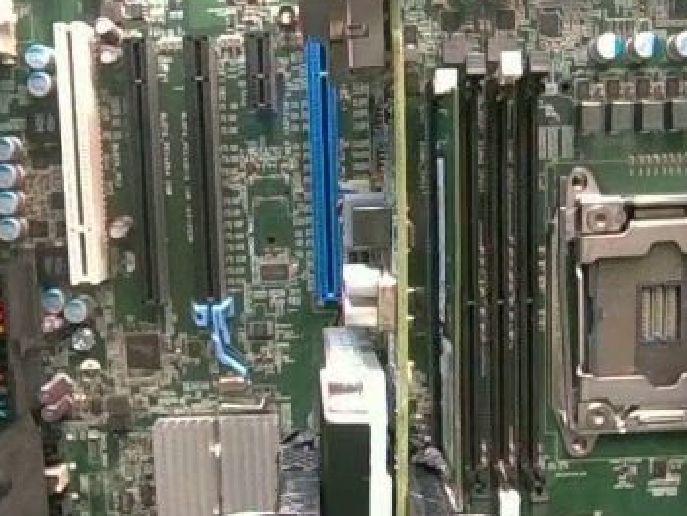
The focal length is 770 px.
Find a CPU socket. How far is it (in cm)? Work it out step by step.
Position in the image: (662, 276)
Opposite edges: (657, 196), (663, 430)
Size in pixels = √((663 - 657)² + (430 - 196)²) = 234 px
True size ≈ 8.3 cm
Depth = focal length · true size / size in pixels = 770 · 8.3 / 234 = 27.3 cm
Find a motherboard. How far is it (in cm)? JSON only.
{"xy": [658, 75], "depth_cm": 26.1}
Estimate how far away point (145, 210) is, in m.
0.26
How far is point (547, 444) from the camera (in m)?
0.28
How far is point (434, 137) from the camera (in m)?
0.26
